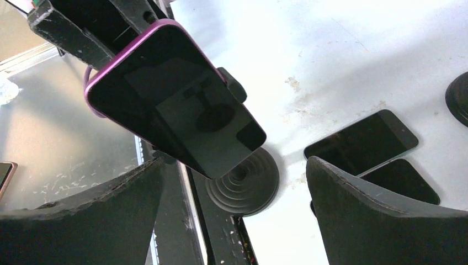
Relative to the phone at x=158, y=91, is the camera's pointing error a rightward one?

Yes

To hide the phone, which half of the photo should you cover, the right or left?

Left

